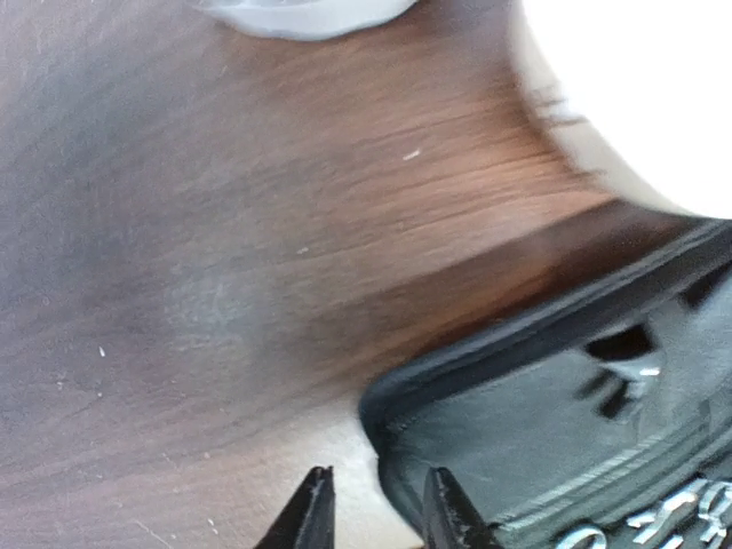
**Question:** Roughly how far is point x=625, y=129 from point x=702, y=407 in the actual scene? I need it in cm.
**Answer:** They're about 15.3 cm apart.

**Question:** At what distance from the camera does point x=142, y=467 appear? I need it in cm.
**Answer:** Estimated at 14.8 cm.

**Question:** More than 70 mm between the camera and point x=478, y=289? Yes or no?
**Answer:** Yes.

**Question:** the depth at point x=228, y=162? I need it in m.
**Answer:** Roughly 0.142 m.

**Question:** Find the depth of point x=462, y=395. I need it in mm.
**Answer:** Its depth is about 142 mm.

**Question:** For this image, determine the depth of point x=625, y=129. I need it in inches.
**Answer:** About 3.0 in from the camera.

